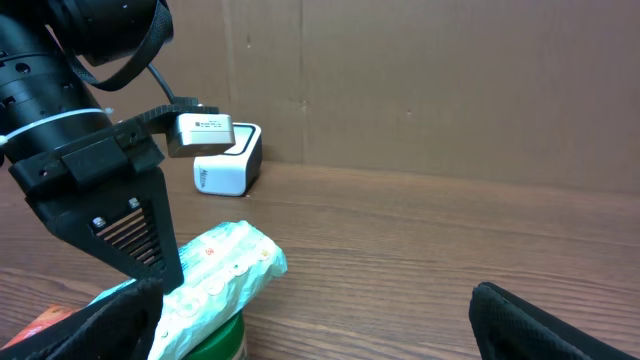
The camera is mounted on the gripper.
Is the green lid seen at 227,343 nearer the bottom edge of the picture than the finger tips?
Yes.
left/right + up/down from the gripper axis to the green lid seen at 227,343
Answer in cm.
The sideways and vertical offset from the gripper's axis to the green lid seen at 227,343 is 5.4 cm to the left and 9.9 cm down.
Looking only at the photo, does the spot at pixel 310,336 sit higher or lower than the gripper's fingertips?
The spot at pixel 310,336 is lower in the photo.
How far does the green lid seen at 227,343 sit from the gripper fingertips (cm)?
The gap from the gripper tips to the green lid seen at 227,343 is around 12.9 cm.
